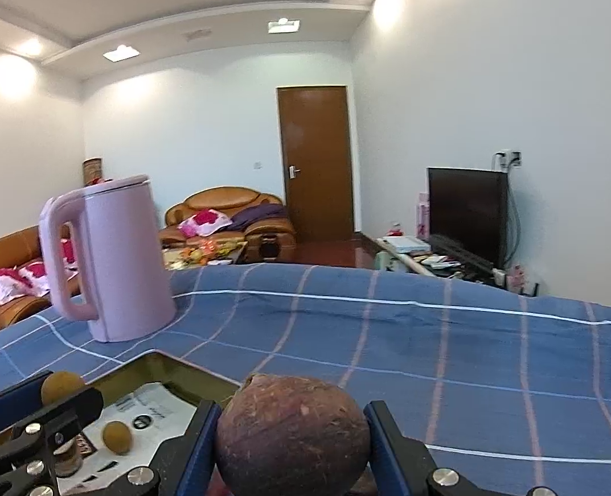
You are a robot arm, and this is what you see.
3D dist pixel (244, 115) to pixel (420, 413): 435 centimetres
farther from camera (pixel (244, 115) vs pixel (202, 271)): pixel (244, 115)
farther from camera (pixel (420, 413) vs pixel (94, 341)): pixel (94, 341)
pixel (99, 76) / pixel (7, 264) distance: 308 centimetres
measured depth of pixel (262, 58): 402 centimetres
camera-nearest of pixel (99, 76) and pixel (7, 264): pixel (7, 264)
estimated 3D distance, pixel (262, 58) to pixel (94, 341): 444 centimetres
